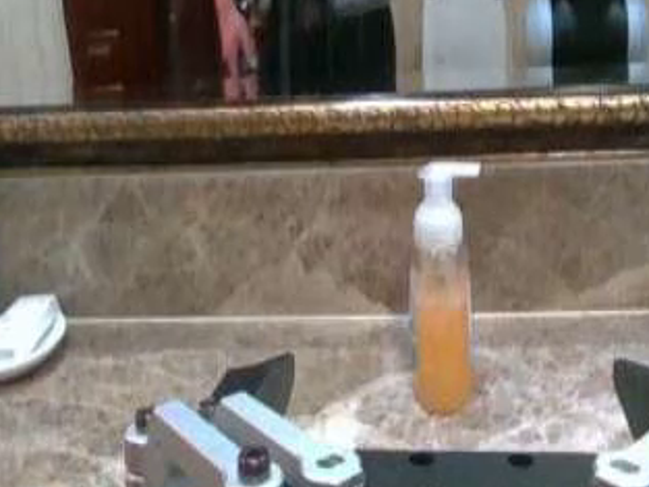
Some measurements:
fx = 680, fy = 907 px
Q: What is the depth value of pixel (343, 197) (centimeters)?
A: 59.3 cm
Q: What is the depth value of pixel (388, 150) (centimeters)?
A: 57.6 cm
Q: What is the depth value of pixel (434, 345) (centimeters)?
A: 49.6 cm
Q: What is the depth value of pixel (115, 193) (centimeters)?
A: 63.1 cm
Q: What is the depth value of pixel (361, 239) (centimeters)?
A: 59.9 cm
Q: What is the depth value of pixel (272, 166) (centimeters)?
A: 59.9 cm
